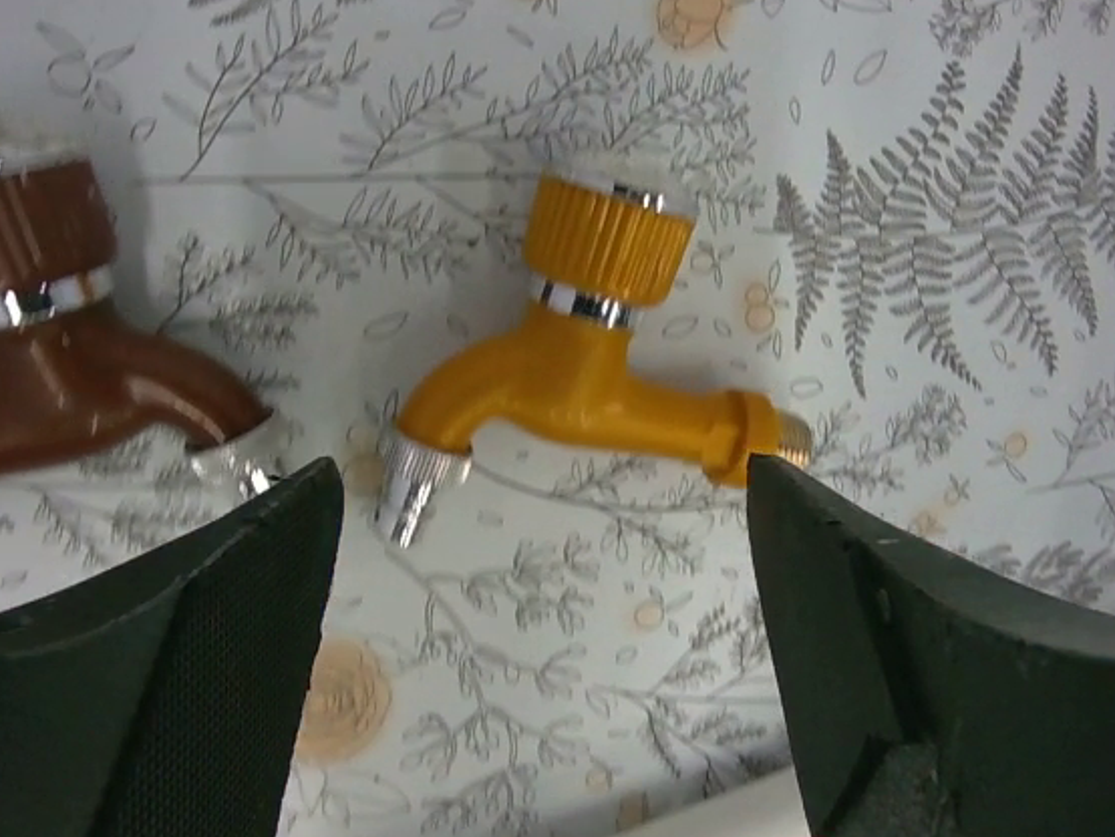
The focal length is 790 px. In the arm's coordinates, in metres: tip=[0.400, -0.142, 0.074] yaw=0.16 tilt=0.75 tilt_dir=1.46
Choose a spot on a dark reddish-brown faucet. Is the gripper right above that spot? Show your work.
Dark reddish-brown faucet: pixel (7, 236)
Going straight down, the gripper lands at: (502, 433)
Gap right in the picture ~ -0.097 m
Gap up in the picture ~ 0.046 m
Picture right, in the arm's axes = (cos(yaw), sin(yaw)) = (cos(0.16), sin(0.16)) = (0.987, 0.159)
Picture up, in the arm's axes = (-sin(yaw), cos(yaw)) = (-0.159, 0.987)
Move = gap right * picture right + gap up * picture up = -0.097 * (0.987, 0.159) + 0.046 * (-0.159, 0.987) = (-0.103, 0.030) m
Goal = tip + move = (0.400, -0.142) + (-0.103, 0.030) = (0.297, -0.112) m
Length of the move = sqrt((-0.103)**2 + 0.030**2) = 0.107 m
Lined up (within 0.02 m)? 0.107 >= 0.02, so no
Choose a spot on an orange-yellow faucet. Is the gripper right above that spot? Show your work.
Orange-yellow faucet: pixel (606, 244)
Going straight down, the gripper lands at: (502, 433)
Gap right in the picture ~ 0.019 m
Gap up in the picture ~ 0.044 m
Picture right, in the arm's axes = (cos(yaw), sin(yaw)) = (cos(0.16), sin(0.16)) = (0.987, 0.159)
Picture up, in the arm's axes = (-sin(yaw), cos(yaw)) = (-0.159, 0.987)
Move = gap right * picture right + gap up * picture up = 0.019 * (0.987, 0.159) + 0.044 * (-0.159, 0.987) = (0.012, 0.046) m
Goal = tip + move = (0.400, -0.142) + (0.012, 0.046) = (0.412, -0.096) m
Length of the move = sqrt(0.012**2 + 0.046**2) = 0.048 m
Lined up (within 0.02 m)? 0.048 >= 0.02, so no
